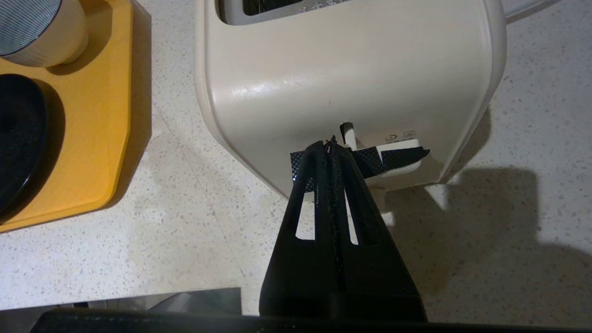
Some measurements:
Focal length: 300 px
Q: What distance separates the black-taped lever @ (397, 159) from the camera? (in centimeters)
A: 13.1 centimeters.
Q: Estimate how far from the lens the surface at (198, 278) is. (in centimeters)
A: 27.8 centimeters.
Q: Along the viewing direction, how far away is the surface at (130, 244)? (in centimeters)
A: 30.3 centimeters.
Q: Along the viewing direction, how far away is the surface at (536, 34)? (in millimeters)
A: 261 millimeters.
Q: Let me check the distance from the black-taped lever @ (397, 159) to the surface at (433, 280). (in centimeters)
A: 15.0 centimeters.
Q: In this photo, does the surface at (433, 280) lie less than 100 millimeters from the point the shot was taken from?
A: No.
